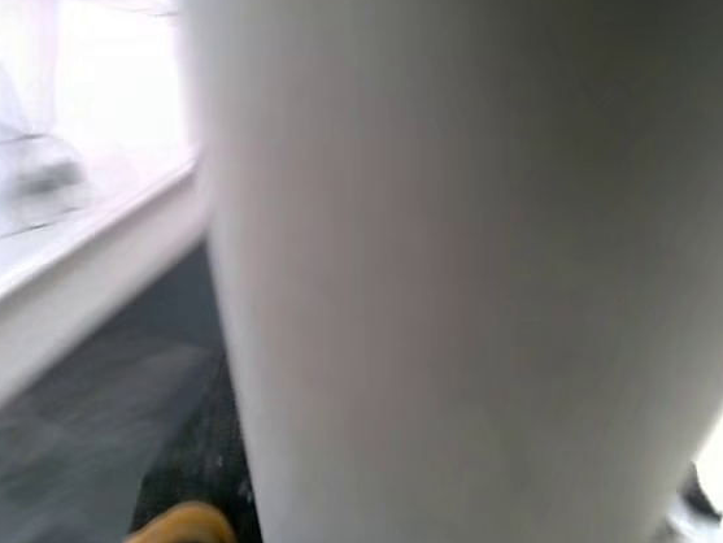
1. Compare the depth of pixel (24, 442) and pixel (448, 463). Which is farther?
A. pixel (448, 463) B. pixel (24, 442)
B.
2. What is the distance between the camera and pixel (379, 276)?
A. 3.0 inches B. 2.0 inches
B.
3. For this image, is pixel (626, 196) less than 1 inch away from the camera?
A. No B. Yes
A.
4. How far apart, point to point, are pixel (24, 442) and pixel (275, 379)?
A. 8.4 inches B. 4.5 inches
A.
